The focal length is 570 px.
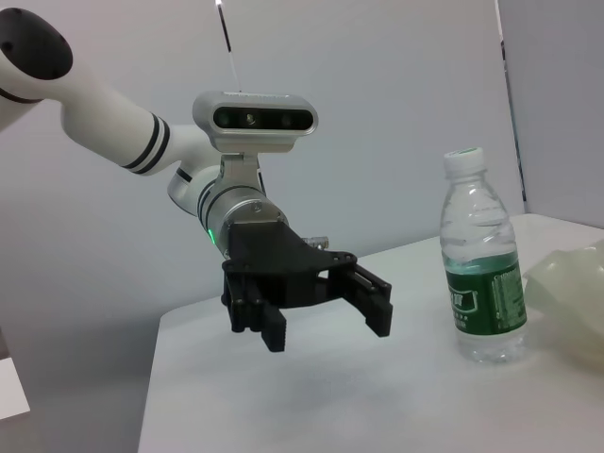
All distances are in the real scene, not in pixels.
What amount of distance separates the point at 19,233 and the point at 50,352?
18.0 centimetres

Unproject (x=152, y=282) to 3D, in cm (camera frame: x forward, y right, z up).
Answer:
(85.4, -23.2, -8.2)

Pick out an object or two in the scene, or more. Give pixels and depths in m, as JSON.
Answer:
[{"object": "bottle", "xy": [481, 260], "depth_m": 0.461}]

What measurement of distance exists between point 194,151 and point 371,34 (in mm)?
440

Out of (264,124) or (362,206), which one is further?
(362,206)

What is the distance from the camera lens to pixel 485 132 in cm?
90.1

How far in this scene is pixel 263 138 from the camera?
0.417m

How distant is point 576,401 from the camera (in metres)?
0.408

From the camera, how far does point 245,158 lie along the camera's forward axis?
18.04 inches

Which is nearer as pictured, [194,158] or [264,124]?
[264,124]

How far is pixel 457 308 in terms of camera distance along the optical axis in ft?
1.590

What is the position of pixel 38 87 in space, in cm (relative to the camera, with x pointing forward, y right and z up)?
(41.4, -19.3, 10.1)

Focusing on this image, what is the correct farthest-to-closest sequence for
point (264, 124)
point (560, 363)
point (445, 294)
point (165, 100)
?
1. point (165, 100)
2. point (445, 294)
3. point (560, 363)
4. point (264, 124)

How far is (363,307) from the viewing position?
356 millimetres

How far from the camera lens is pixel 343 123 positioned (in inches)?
34.13

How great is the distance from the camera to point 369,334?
1.961ft

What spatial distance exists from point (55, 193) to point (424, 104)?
0.552m

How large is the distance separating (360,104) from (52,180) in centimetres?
45.3
